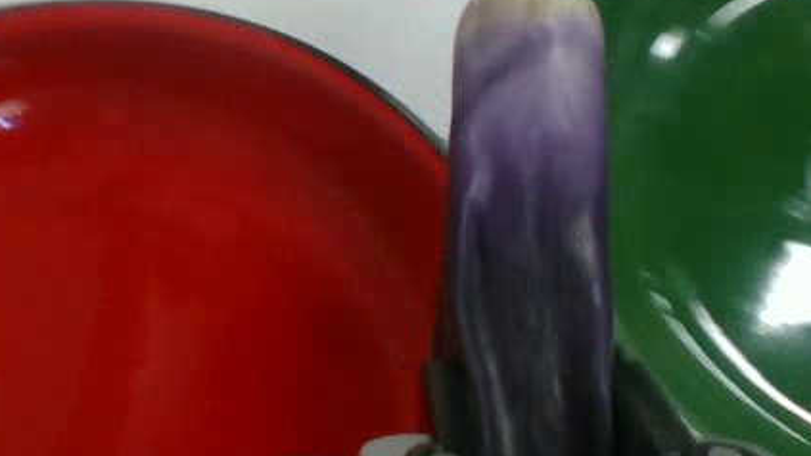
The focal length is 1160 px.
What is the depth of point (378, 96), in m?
0.293
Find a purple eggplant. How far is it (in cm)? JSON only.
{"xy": [528, 288], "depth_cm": 16.8}
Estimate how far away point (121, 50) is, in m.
0.317
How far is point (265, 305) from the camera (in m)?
0.315
